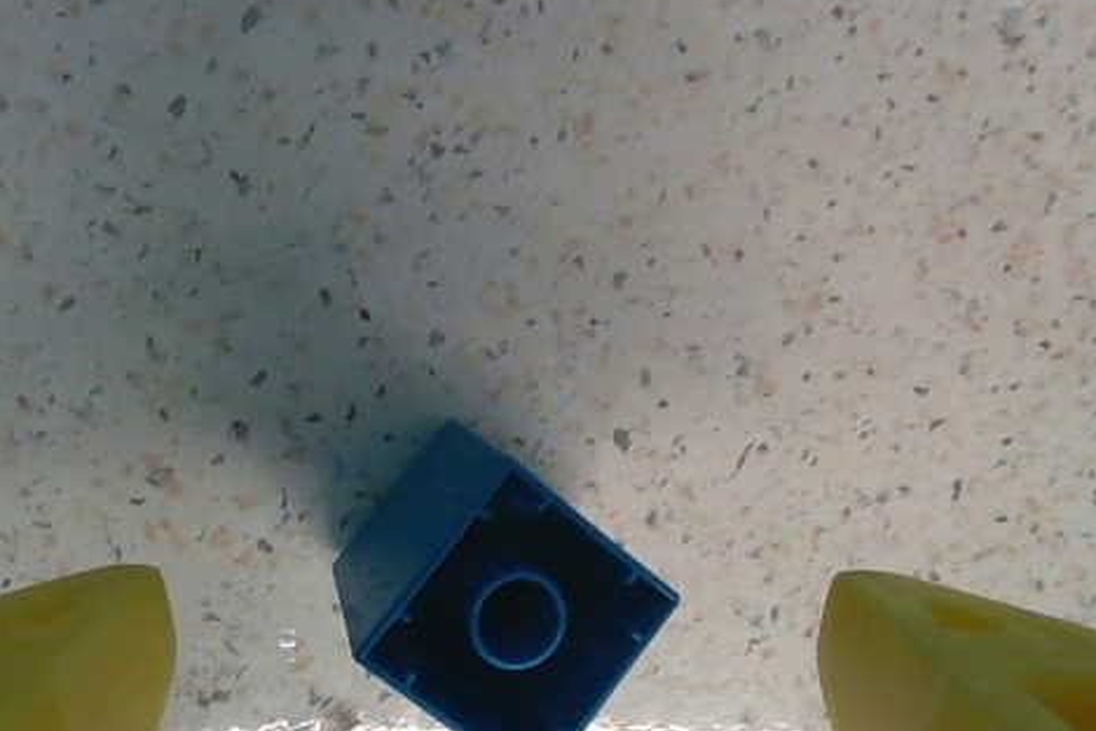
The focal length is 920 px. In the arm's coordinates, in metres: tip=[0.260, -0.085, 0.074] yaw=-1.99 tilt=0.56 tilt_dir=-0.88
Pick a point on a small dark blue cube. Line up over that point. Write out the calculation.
Small dark blue cube: pixel (507, 610)
Spot straight below the gripper: (436, 540)
Error right in the image ≈ 0.010 m
Error up in the image ≈ -0.011 m
Image right, in the arm's axes = (cos(yaw), sin(yaw)) = (cos(-1.99), sin(-1.99)) = (-0.407, -0.913)
Image up, in the arm's axes = (-sin(yaw), cos(yaw)) = (0.913, -0.407)
Move = error right × image right + error up × image up = 0.010 × (-0.407, -0.913) + (-0.011) × (0.913, -0.407) = (-0.014, -0.005) m
Target = tip + move = (0.260, -0.085) + (-0.014, -0.005) = (0.246, -0.090) m
Length of the move = √((-0.014)² + (-0.005)²) = 0.015 m
Lined up already (within 0.02 m)? 0.015 < 0.02, so yes
